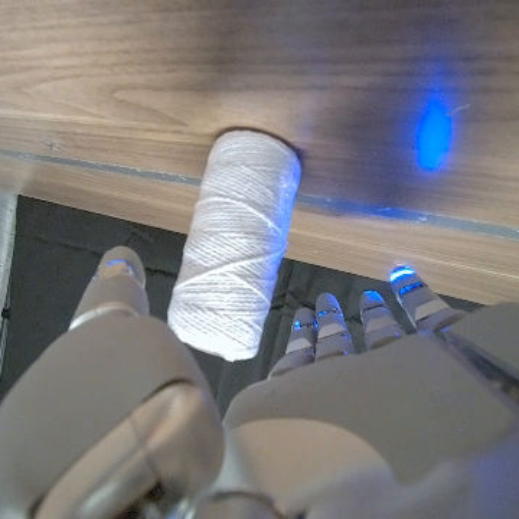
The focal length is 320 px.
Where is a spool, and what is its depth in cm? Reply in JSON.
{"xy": [232, 241], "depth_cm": 14.4}
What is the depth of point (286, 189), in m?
0.154
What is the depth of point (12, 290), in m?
0.882
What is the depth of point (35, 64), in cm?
15.4
